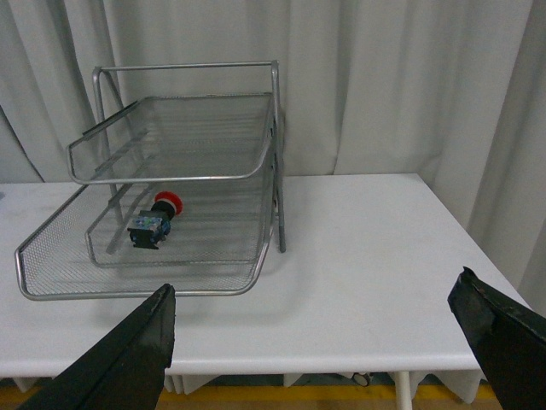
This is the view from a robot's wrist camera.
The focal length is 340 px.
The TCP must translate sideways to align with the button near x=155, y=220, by 14.8 cm left.
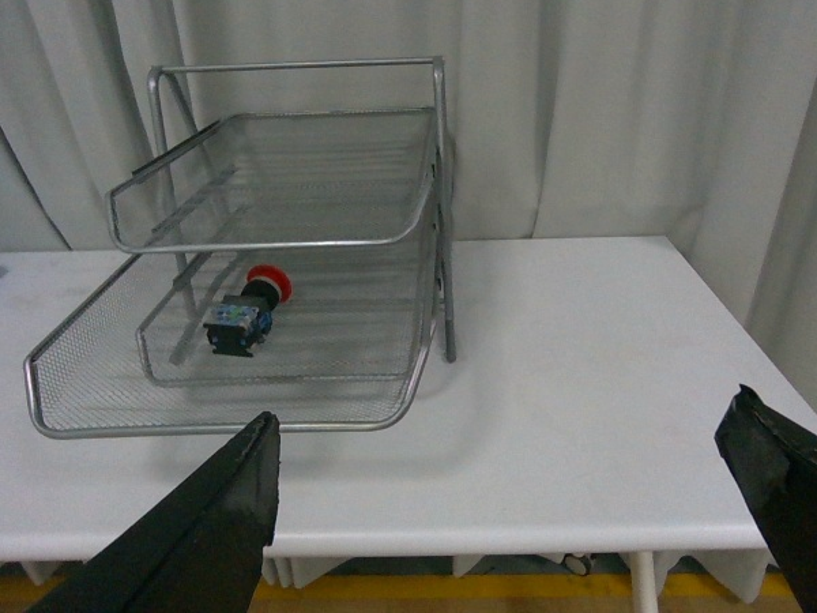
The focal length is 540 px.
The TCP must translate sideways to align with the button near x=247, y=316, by 14.7 cm left.
